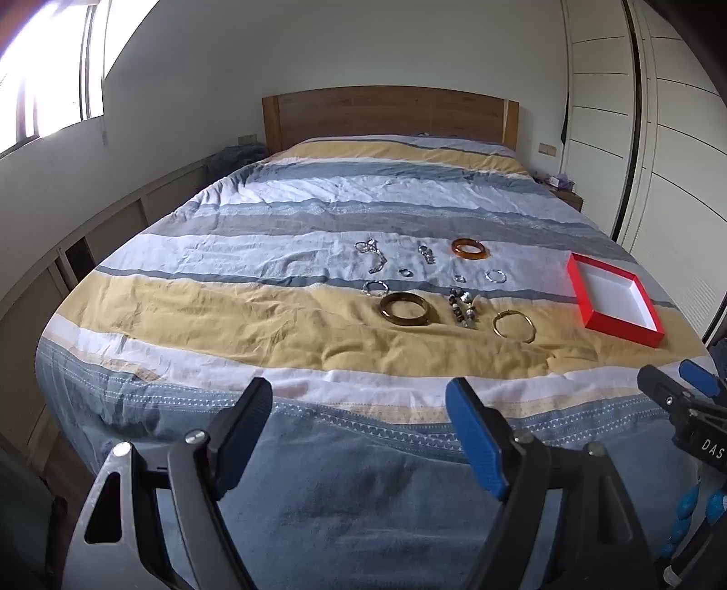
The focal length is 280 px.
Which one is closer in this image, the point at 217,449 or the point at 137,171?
the point at 217,449

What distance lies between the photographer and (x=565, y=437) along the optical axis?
0.23m

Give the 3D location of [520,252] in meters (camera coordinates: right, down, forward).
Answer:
(0.359, -0.120, 0.542)

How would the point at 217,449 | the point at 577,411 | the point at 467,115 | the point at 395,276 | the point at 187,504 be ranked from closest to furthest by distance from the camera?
the point at 187,504 < the point at 217,449 < the point at 577,411 < the point at 395,276 < the point at 467,115

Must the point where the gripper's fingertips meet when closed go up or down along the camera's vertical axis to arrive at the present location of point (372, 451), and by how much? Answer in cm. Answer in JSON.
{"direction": "down", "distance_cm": 9.7}

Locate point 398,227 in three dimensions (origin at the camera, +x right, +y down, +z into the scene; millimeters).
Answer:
(90, -182, 630)

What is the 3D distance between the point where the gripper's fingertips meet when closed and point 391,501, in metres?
0.14

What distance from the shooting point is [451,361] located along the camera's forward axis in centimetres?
32.4

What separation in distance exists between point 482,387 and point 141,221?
178.0cm

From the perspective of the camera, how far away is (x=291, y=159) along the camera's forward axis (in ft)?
4.62

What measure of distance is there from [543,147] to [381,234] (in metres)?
2.04

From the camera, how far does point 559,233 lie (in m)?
0.64

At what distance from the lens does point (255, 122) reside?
169.6 cm

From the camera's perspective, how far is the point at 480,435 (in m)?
0.08

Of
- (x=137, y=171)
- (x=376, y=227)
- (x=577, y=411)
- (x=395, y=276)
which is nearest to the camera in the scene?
(x=577, y=411)

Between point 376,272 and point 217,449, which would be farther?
point 376,272

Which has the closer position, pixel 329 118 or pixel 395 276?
pixel 395 276

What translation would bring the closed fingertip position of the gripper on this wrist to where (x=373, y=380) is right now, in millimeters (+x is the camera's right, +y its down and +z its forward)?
(16, 51, 182)

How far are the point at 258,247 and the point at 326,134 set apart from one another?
1573 mm

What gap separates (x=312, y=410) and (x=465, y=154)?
5.377 feet

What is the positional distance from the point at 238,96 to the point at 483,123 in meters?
1.83

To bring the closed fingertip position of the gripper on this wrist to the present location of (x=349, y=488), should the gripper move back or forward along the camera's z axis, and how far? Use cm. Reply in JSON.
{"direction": "forward", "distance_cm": 6.0}

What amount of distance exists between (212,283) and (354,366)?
12.71 inches

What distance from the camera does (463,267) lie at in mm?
501

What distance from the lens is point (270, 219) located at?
0.72 m

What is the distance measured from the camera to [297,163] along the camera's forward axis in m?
1.36

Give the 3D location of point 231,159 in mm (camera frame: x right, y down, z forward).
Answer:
(-906, -1036, 1632)
